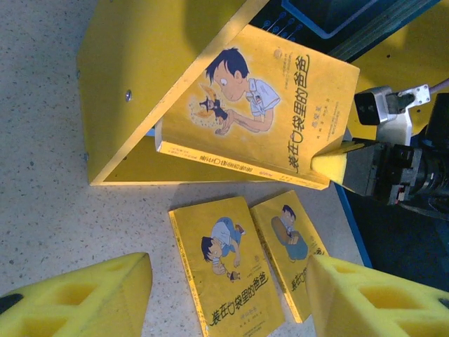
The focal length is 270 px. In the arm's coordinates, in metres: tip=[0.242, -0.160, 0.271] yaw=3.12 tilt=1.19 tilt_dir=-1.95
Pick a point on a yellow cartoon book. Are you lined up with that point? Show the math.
Yellow cartoon book: pixel (231, 283)
Where the gripper would land if lowered vertically: (51, 315)
Error right in the picture ≈ 0.216 m
Error up in the picture ≈ 0.055 m
Picture right, in the arm's axes = (cos(yaw), sin(yaw)) = (cos(3.12), sin(3.12)) = (-1.000, 0.022)
Picture up, in the arm's axes = (-sin(yaw), cos(yaw)) = (-0.022, -1.000)
Move = error right × picture right + error up × picture up = 0.216 × (-1.000, 0.022) + 0.055 × (-0.022, -1.000) = (-0.217, -0.050) m
Goal = tip + move = (0.242, -0.160) + (-0.217, -0.050) = (0.025, -0.210) m
Distance to move = √((-0.217)² + (-0.050)²) = 0.223 m
Lined up (within 0.02 m)? 0.223 ≥ 0.02, so no
